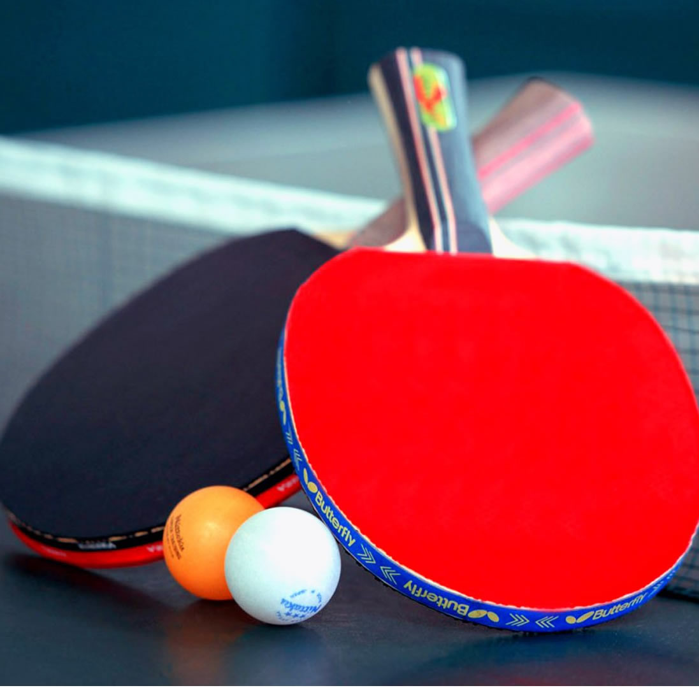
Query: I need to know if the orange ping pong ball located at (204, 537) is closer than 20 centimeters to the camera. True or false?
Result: false
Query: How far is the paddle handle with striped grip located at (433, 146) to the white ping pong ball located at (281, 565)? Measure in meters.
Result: 0.251 meters
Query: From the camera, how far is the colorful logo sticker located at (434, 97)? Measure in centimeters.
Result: 70.8 centimeters
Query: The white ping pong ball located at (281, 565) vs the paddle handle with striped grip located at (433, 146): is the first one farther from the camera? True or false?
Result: false
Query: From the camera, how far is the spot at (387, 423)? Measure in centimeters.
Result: 53.9 centimeters
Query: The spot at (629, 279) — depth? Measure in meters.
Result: 0.667 meters
